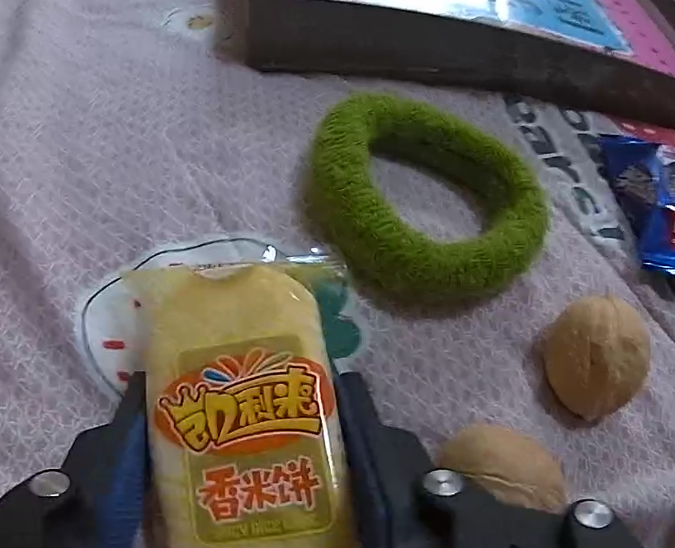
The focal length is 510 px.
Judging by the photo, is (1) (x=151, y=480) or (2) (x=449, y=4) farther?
(2) (x=449, y=4)

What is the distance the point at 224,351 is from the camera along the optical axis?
10.5 cm

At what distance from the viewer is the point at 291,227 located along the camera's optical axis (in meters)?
0.151

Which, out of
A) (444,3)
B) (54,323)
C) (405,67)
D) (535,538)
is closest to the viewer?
(535,538)

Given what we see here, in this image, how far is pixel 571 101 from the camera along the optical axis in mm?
222

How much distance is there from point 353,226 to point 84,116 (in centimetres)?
10.3

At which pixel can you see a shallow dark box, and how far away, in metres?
(466, 61), 0.204 metres

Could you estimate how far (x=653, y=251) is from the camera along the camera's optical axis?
6.46 inches

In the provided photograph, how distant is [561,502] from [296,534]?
0.219 ft

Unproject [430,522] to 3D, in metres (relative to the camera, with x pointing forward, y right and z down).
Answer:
(0.077, 0.017, 0.041)

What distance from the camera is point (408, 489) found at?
84 mm

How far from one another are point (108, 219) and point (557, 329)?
134 mm

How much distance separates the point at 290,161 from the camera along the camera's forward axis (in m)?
0.166

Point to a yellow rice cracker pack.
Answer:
(246, 449)

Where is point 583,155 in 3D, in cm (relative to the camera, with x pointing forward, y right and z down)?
(20.6, 11.2, -5.1)

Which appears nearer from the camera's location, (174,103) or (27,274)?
(27,274)

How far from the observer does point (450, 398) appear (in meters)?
0.131

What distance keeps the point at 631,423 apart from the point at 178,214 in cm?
15.3

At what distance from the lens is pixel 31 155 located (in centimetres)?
14.2
